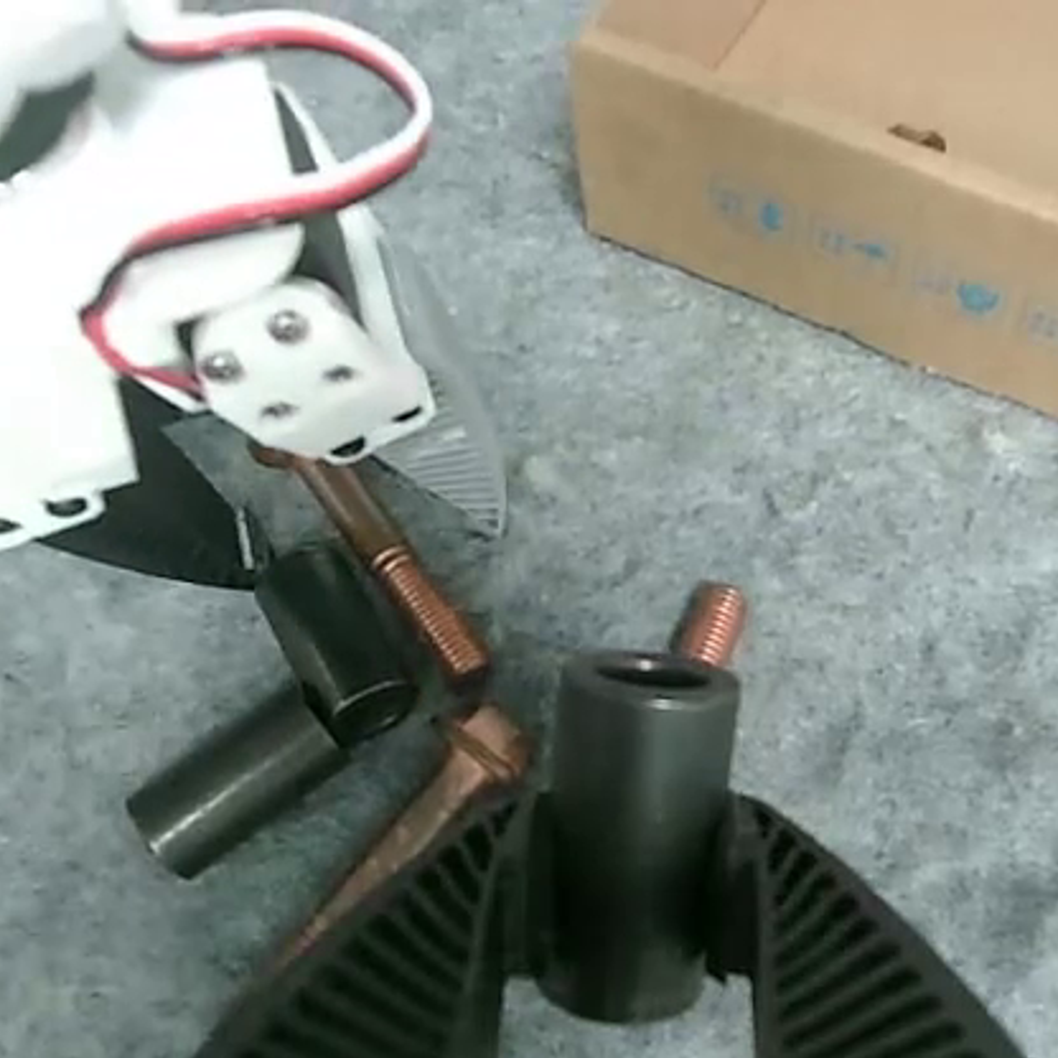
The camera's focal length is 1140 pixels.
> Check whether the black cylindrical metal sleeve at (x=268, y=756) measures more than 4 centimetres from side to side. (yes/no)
No.
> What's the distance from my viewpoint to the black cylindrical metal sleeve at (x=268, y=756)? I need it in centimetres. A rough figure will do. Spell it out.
Twenty centimetres.
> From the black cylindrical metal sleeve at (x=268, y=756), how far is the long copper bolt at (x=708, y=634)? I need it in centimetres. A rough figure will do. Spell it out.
Eight centimetres.
